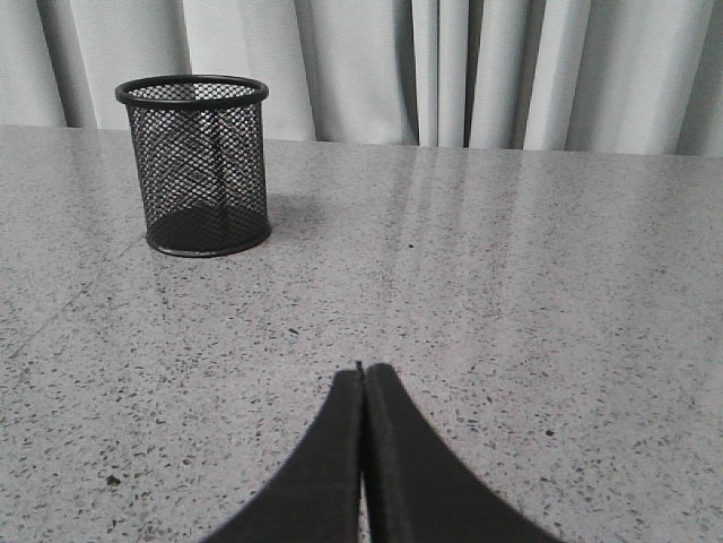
1. In this image, how far are the gripper's fingertips from the bucket near (199, 164)?
247 mm.
